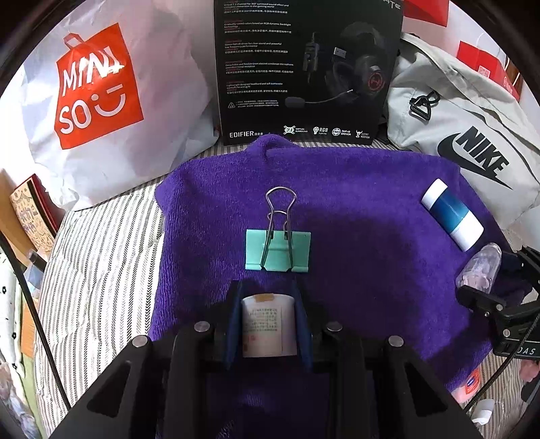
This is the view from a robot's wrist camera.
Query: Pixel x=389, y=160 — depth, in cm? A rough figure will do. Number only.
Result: 18
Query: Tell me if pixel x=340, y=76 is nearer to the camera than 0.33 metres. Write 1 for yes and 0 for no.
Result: 1
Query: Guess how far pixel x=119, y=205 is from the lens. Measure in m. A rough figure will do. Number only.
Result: 0.18
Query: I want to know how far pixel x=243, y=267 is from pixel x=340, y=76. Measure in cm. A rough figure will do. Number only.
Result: 22
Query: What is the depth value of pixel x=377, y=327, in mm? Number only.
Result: 112
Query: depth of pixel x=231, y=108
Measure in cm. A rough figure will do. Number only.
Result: 19
